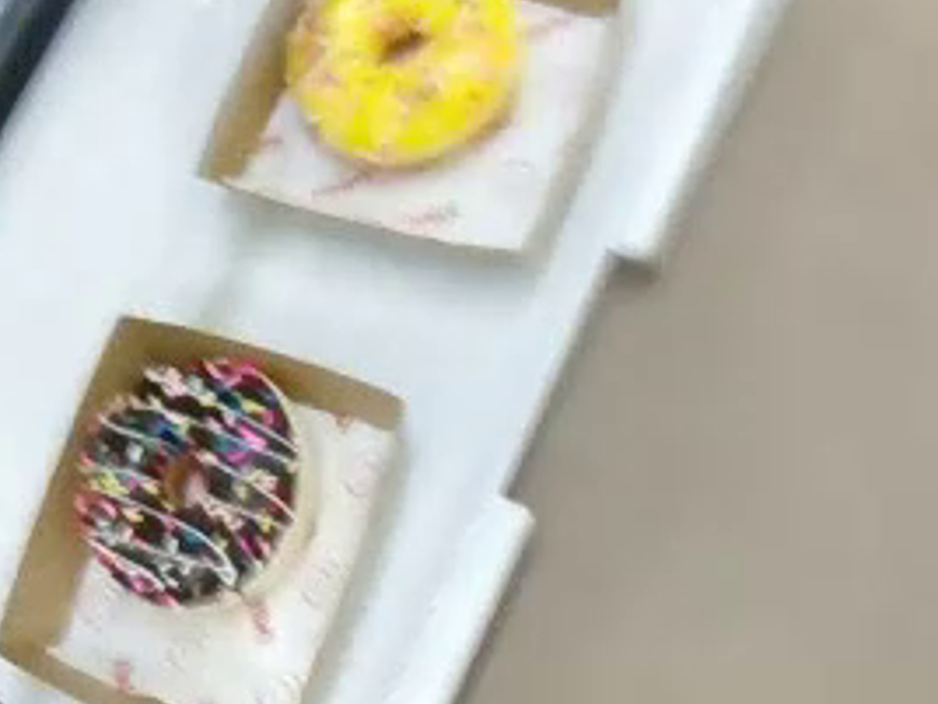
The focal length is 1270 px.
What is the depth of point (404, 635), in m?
0.454
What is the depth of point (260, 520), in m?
0.441
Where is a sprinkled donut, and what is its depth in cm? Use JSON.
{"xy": [197, 457], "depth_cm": 45.2}
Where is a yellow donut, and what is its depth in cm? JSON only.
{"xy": [407, 40], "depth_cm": 47.9}
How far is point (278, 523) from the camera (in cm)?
44.4
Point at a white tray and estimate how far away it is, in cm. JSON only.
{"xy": [89, 222], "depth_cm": 52.4}
